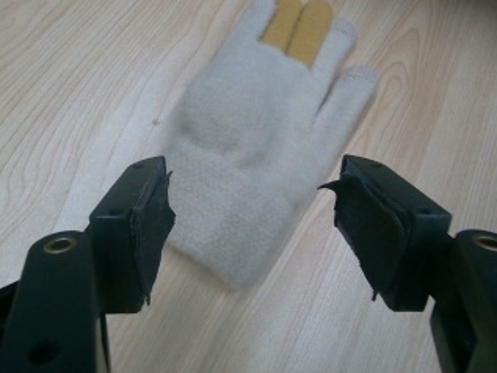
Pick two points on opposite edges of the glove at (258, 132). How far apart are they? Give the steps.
True size ~ 9.2 cm
Edge pixels: (188, 88), (326, 175)
Size in the image = sqrt((326 - 188)**2 + (175 - 88)**2) = 163 px
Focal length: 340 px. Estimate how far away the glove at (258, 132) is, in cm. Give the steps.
Distance = focal length * true size / size in the image = 340 * 9.2 / 163 = 19.2 cm
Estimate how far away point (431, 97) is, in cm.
22.9
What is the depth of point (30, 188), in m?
0.180
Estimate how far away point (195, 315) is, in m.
0.165
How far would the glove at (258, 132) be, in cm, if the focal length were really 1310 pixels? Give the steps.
Distance = focal length * true size / size in the image = 1310 * 9.2 / 163 = 73.9 cm
